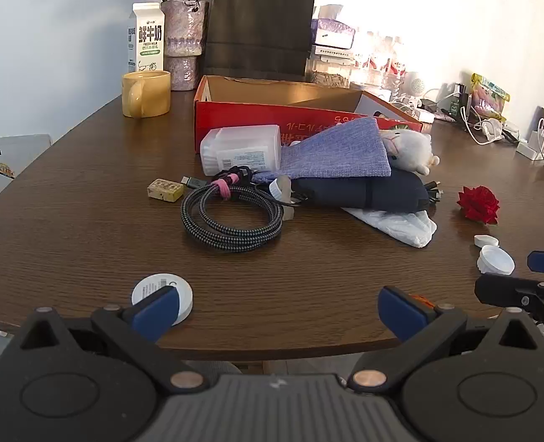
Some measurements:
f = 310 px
Measure how far the surface at (194, 255) and the surface at (105, 120) are from each other. Measure in m. A rough figure will do. ~0.42 m
Measure how far the surface at (444, 222) and the surface at (98, 116) are from each other. Measure in m. A rough figure will do. ~0.61 m
Measure how far the surface at (183, 274) and the surface at (82, 184) are from each other. Measure in m. A rough figure will do. ~0.19 m
